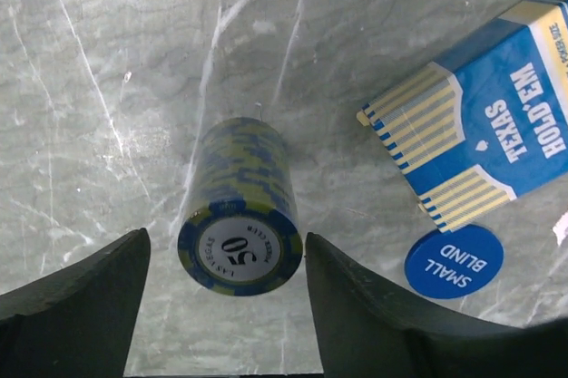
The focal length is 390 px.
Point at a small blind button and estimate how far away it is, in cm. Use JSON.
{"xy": [454, 262], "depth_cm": 20.2}
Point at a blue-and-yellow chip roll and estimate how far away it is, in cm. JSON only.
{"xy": [242, 207], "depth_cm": 11.6}
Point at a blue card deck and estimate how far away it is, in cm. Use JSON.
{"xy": [511, 111], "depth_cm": 14.2}
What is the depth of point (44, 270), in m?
0.222
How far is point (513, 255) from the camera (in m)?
0.203
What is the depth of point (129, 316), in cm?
12.1
